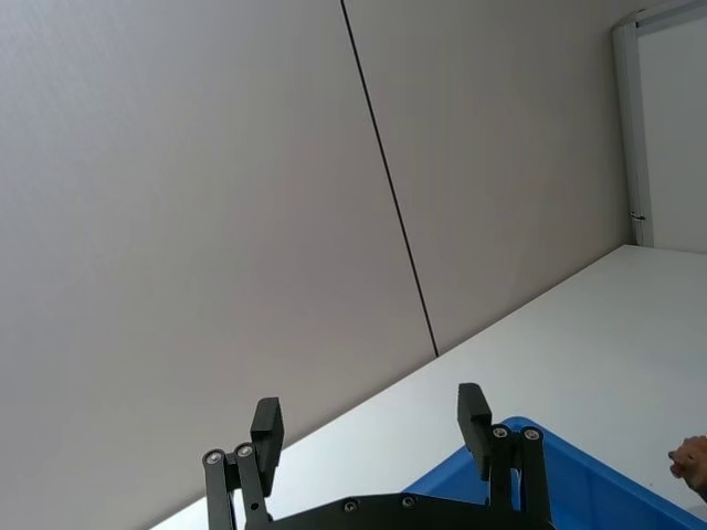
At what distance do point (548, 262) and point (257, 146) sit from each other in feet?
1.574

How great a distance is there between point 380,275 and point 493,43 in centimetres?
33.8

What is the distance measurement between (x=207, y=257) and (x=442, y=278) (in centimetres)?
30.8

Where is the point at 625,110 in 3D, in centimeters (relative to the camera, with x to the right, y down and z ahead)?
(41.6, -22.7, 66.4)

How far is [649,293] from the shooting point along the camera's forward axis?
1.951 feet

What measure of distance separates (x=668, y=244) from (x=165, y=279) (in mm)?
731

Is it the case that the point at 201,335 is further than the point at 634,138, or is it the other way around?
the point at 634,138

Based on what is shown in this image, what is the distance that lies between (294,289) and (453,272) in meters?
0.229

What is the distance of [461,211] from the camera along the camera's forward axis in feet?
1.934

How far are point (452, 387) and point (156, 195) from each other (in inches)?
15.56

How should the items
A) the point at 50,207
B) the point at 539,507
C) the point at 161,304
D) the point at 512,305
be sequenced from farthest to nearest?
the point at 512,305 → the point at 161,304 → the point at 50,207 → the point at 539,507

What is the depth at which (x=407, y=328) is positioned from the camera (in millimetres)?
578

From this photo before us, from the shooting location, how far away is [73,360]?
40.7cm

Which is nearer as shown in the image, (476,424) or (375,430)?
(476,424)

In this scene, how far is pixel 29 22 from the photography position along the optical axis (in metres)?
0.360

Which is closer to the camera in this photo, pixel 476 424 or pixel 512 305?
pixel 476 424

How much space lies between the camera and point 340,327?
0.532 meters

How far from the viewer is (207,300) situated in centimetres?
45.7

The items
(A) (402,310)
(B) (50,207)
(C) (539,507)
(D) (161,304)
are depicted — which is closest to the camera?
(C) (539,507)

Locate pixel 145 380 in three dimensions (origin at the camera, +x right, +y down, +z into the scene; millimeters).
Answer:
(-213, 124, 438)

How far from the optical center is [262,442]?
0.529ft

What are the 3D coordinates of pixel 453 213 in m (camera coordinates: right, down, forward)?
(0.132, -0.060, 0.585)

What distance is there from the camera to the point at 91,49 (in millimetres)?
381
